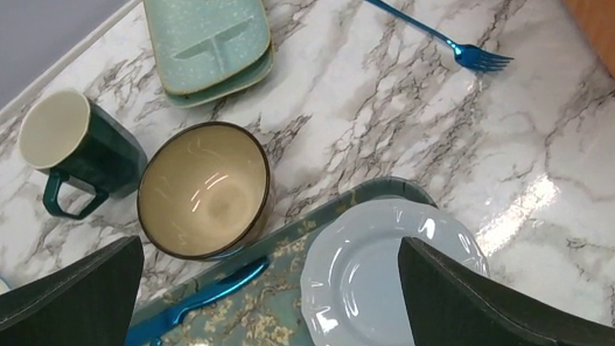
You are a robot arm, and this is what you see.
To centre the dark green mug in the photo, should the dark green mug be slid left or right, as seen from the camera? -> right
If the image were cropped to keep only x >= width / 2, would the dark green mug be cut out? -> yes
